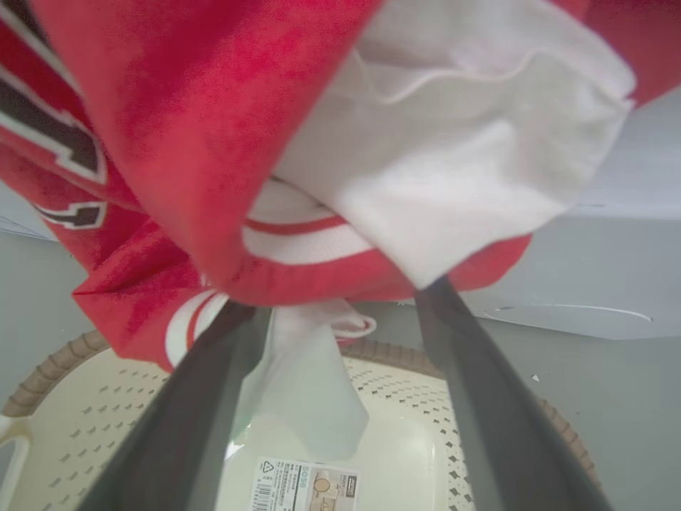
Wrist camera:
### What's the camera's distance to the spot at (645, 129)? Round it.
Roughly 11 centimeters.

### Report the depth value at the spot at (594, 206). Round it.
12 centimeters.

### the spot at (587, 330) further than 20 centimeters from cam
yes

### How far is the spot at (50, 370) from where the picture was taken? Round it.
The camera is 18 centimeters from the spot at (50, 370).

